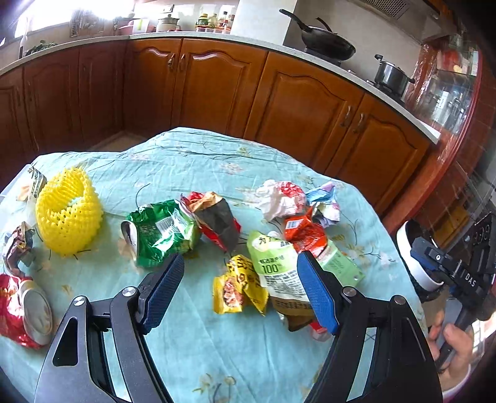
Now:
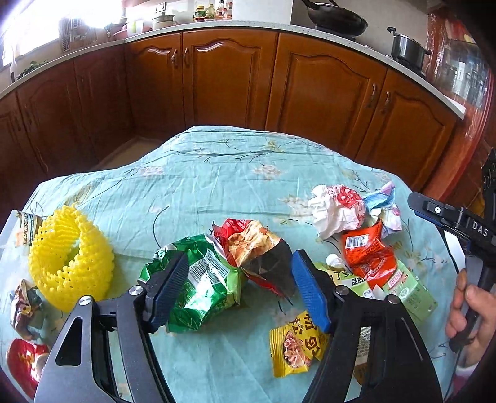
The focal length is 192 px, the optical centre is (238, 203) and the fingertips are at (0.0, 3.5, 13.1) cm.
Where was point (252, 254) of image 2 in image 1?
[202, 205]
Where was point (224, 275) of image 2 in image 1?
[184, 227]
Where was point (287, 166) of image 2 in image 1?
[250, 167]
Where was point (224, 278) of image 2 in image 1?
[184, 230]
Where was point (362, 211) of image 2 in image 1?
[302, 201]
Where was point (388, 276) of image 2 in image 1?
[319, 251]
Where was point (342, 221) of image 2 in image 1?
[282, 206]
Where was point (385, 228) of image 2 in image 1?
[325, 219]
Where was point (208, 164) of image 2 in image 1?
[185, 157]
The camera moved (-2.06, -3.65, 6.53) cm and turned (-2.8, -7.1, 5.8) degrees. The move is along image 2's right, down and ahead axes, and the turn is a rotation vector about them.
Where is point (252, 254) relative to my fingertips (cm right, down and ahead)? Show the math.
In image 1: (202, 205)
Lens distortion: small
With the camera's turn undone = (202, 205) rotated by (2.8, 7.1, -5.8) degrees = (226, 198)
Disparity in y = 198 - 254 = -56 px
Pixels from centre = 198 - 203 = -5 px
Depth = (focal length * move down - pixels from centre * move ahead) / disparity = (192 * (-3.65) - (-5) * 6.53) / (-56) = (-700.8 - (-32.65)) / (-56) = -668.15 / (-56) = 11.9 cm
Right of the camera = (x - centre x) * depth / focal length = (252 - 238) * 11.9 / 192 = 0.9 cm
Down from the camera = (y - centre y) * depth / focal length = (254 - 203) * 11.9 / 192 = 3.2 cm
From the fingertips = (right, down, depth) - fingertips = (0.9, 3.2, 11.9) - (0.0, 3.5, 13.1) = (0.9, -0.3, -1.2) cm
Between the fingers? yes
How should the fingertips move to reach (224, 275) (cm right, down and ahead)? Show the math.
In image 1: (184, 227)
Lens distortion: small
With the camera's turn undone = (184, 227) rotated by (2.8, 7.1, -5.8) degrees = (211, 221)
Disparity in y = 221 - 275 = -54 px
Pixels from centre = 221 - 203 = 18 px
Depth = (focal length * move down - pixels from centre * move ahead) / disparity = (192 * (-3.65) - 18 * 6.53) / (-54) = (-700.8 - 117.54) / (-54) = -818.34 / (-54) = 15.2 cm
Right of the camera ≈ -1.2 cm
Down from the camera ≈ 6.0 cm
From the fingertips = (right, down, depth) - fingertips = (-1.2, 6.0, 15.2) - (0.0, 3.5, 13.1) = (-1.2, 2.5, 2.1) cm
Between the fingers? no
